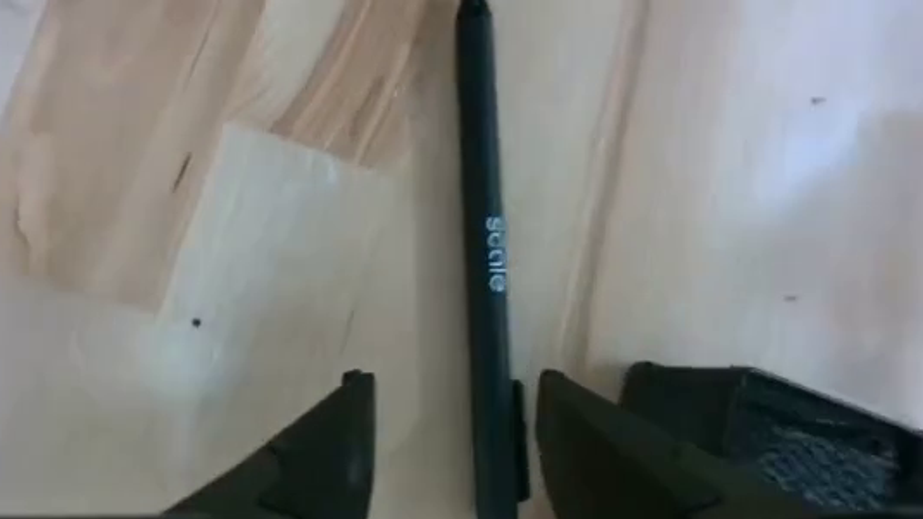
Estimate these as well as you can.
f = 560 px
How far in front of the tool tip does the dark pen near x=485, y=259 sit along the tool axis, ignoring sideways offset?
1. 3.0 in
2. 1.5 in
2.
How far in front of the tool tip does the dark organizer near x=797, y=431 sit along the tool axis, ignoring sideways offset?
0.6 in
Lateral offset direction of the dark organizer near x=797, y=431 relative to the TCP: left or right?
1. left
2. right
2.
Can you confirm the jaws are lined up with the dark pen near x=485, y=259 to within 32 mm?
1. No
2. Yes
2.
